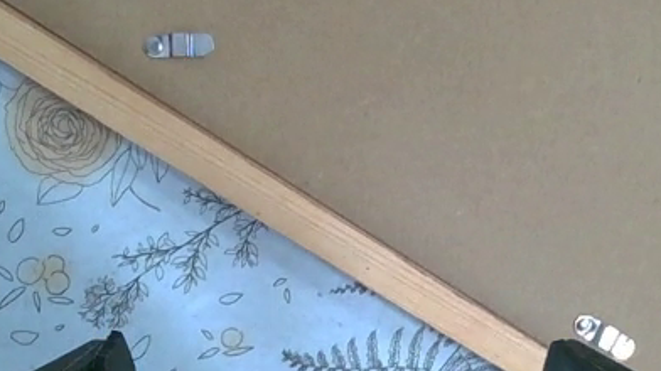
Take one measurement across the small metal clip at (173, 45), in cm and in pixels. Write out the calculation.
Physical size ≈ 2.3 cm
Edge pixels: (144, 45), (213, 45)
Size in pixels = 213 - 144 = 69 px
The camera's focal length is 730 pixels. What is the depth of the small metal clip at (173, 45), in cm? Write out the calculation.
Depth = focal length × physical size / size in pixels = 730 × 2.3 / 69 = 24.3 cm
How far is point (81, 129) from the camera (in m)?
0.246
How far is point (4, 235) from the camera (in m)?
0.245
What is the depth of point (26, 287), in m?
0.246
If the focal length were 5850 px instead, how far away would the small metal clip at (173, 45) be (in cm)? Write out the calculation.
Depth = focal length × physical size / size in pixels = 5850 × 2.3 / 69 = 195.0 cm
